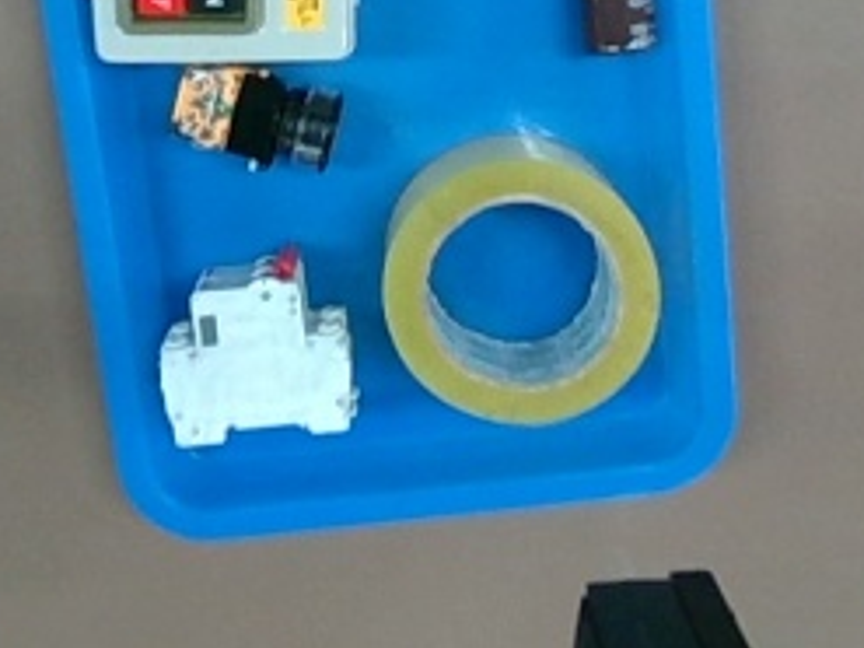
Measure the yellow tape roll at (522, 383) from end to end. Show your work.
Physical size ≈ 11.9 cm
Opposite edges: (521, 134), (521, 422)
Size in pixels = 422 - 134 = 288 px
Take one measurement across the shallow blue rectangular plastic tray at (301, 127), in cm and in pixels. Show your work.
Physical size ≈ 26.1 cm
Opposite edges: (68, 155), (710, 79)
Size in pixels = √((710 - 68)² + (155 - 79)²) = 646 px
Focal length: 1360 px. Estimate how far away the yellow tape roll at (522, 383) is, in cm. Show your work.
Distance from the camera = focal length × physical size / size in pixels = 1360 × 11.9 / 288 = 56.2 cm
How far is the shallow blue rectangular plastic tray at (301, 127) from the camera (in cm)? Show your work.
Distance from the camera = focal length × physical size / size in pixels = 1360 × 26.1 / 646 = 54.9 cm
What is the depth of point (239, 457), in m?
0.599
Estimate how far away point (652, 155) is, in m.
0.576
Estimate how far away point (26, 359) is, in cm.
60.0
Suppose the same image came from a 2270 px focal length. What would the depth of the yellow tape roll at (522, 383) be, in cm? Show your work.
Distance from the camera = focal length × physical size / size in pixels = 2270 × 11.9 / 288 = 93.8 cm
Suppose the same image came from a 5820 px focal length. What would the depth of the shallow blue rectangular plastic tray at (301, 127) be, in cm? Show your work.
Distance from the camera = focal length × physical size / size in pixels = 5820 × 26.1 / 646 = 235.1 cm
